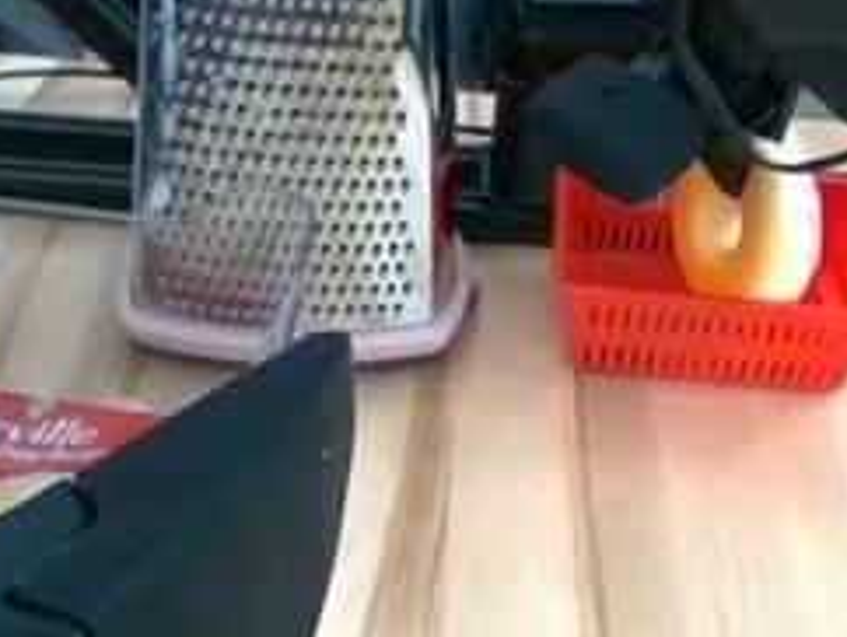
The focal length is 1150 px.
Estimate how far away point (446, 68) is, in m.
0.470
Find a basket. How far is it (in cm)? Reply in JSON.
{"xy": [656, 330], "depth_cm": 50.4}
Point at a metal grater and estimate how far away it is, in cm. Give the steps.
Location: (299, 120)
Endpoints: (146, 33), (436, 46)
Span in the image = sqrt((436 - 146)**2 + (46 - 33)**2) = 290 px
Actual span ~ 11.4 cm
Distance = focal length * actual span / span in the image = 1150 * 11.4 / 290 = 45.2 cm
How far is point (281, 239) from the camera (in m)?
0.475
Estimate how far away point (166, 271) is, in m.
0.486
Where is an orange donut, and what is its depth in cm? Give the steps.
Location: (750, 239)
Endpoints: (673, 232), (820, 232)
Span in the image = 820 - 673 = 147 px
Actual span ~ 6.5 cm
Distance = focal length * actual span / span in the image = 1150 * 6.5 / 147 = 50.9 cm
